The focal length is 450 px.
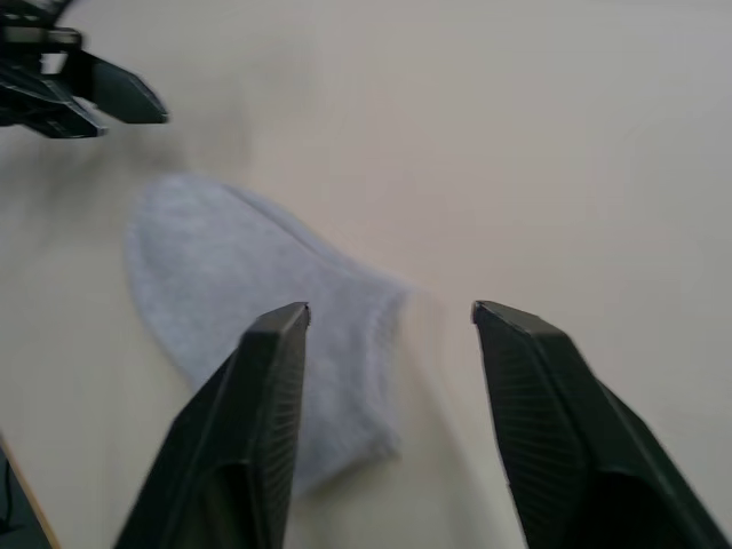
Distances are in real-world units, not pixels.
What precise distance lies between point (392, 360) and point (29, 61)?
0.774 ft

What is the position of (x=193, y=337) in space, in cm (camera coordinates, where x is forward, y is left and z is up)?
(21.5, 8.1, -3.1)

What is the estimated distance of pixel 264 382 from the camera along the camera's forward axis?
67 mm

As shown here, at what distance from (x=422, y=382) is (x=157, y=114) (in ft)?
0.693

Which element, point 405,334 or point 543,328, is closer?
point 543,328

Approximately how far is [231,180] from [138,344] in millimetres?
108

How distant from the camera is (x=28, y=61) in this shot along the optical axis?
0.225 m

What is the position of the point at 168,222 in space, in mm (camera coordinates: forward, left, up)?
(269, 117, 30)

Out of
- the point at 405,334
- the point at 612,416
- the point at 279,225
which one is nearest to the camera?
the point at 612,416

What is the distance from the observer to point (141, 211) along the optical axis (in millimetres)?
285

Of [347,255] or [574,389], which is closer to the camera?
[574,389]

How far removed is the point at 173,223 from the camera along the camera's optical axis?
267 mm

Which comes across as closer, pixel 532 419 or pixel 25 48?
pixel 532 419

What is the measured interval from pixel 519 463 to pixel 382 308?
0.112 meters

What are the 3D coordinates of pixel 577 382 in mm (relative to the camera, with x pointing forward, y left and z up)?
(64, -31, -16)

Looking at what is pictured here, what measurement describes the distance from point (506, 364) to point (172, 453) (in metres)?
0.057

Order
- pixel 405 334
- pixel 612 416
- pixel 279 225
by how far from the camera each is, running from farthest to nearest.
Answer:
pixel 279 225
pixel 405 334
pixel 612 416

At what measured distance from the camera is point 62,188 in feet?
1.094

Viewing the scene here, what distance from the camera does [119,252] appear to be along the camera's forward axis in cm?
26.9

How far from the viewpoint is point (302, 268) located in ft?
0.704

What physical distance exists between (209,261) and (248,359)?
181 millimetres

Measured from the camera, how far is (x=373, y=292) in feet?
0.624

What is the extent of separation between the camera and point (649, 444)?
59mm
